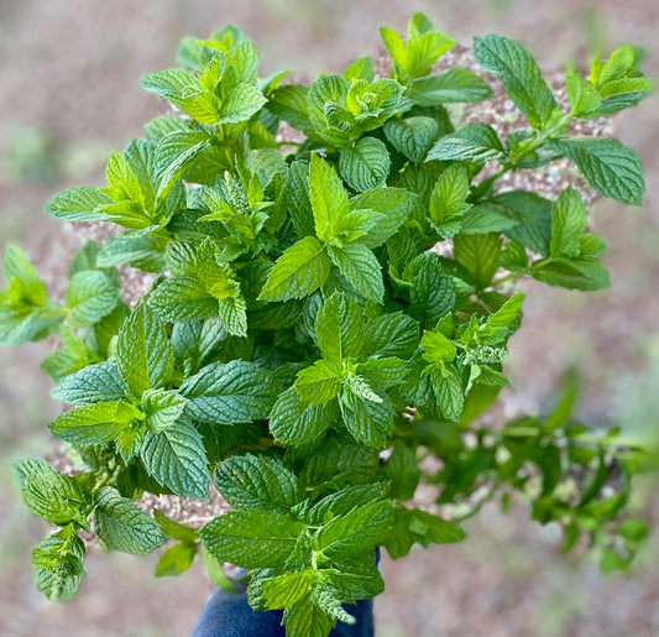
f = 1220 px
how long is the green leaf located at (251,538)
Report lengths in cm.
4.7 centimeters
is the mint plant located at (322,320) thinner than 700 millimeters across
Yes
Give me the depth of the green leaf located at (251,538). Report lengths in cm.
60.1 centimeters
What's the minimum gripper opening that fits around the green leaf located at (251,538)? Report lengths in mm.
28 millimeters
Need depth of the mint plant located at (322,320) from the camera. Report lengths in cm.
58.9 centimeters
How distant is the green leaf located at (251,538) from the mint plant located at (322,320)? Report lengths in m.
0.114 meters
